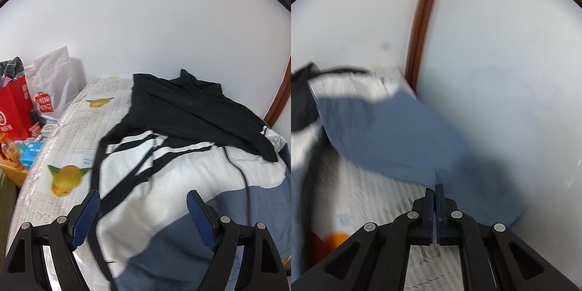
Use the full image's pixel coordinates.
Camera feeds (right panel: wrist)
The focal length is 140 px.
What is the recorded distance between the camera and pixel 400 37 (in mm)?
438

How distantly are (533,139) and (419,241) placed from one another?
0.24m

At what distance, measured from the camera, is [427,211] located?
8.1 cm

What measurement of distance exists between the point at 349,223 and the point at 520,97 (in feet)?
1.07

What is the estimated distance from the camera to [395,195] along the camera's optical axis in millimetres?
148

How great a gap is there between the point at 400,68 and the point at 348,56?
0.25 m

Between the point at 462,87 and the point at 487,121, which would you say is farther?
the point at 462,87

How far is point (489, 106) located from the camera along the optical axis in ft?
0.95

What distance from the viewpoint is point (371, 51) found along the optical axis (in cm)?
42.5

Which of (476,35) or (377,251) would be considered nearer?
(377,251)

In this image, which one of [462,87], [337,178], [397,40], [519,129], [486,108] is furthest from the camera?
[397,40]

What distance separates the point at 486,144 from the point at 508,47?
22.7 centimetres

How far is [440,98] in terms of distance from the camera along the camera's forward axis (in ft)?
1.47

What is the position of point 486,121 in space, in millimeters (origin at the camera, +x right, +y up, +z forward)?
(117, 57, 303)

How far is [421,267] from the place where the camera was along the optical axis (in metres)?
0.10

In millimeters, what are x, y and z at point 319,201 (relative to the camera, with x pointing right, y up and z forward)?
(-141, -67, 112)

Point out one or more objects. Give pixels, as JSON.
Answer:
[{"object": "blue sleeve", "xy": [390, 143]}]

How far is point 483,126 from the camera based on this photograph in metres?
0.32
